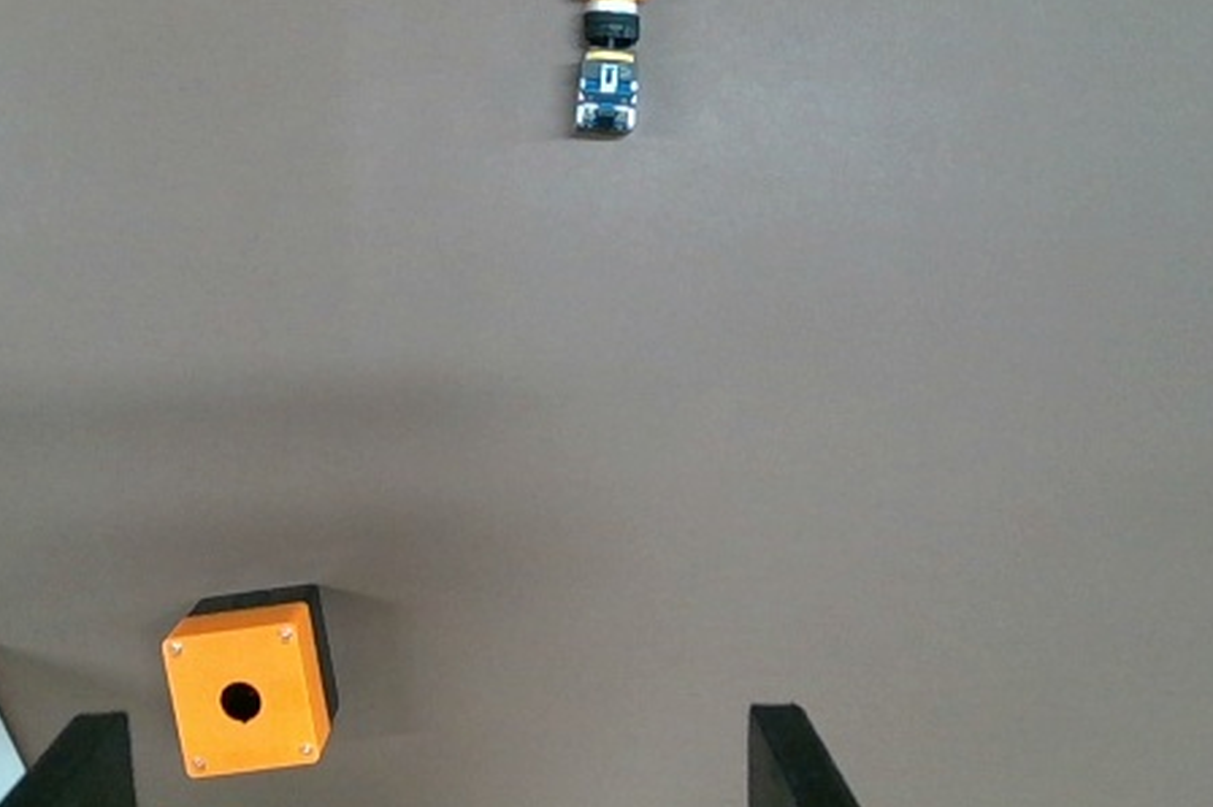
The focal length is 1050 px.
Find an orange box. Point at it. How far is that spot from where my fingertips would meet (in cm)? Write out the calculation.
Where the fingertips would meet: at (440, 727), depth ≈ 16.4 cm
Orange box: at (247, 653), depth ≈ 54.5 cm
Forward = object depth − fingertip depth = 54.5 − 16.4 = 38.1 cm
Right of the fingertips ≈ -12.6 cm
Down from the fingertips ≈ 10.1 cm
Total distance = √(forward² + right² + down²) = √(38.1² + (-12.6)² + 10.1²) = 41.4 cm
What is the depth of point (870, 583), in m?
0.596
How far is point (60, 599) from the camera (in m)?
0.607
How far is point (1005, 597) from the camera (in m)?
0.595
